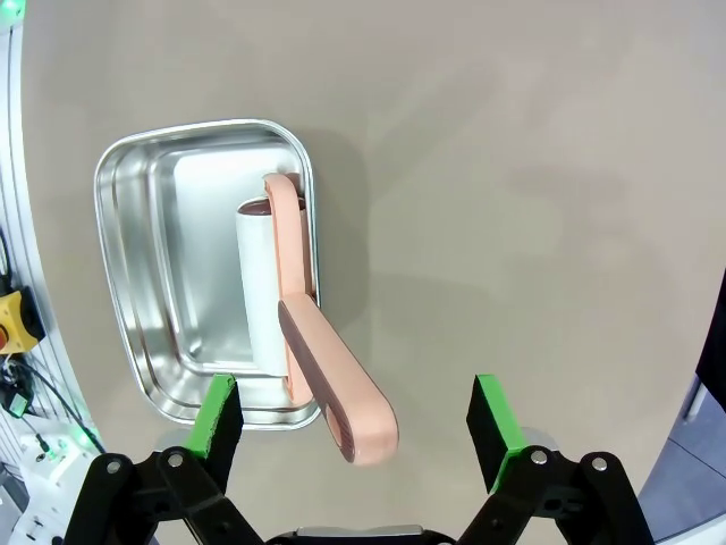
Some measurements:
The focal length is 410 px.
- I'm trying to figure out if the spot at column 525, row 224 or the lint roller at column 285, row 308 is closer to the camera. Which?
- the lint roller at column 285, row 308
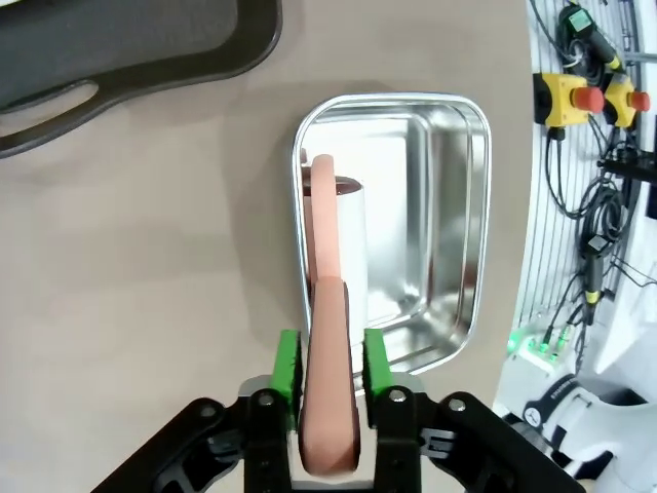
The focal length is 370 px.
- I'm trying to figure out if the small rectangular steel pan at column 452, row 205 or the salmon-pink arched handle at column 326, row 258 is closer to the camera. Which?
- the salmon-pink arched handle
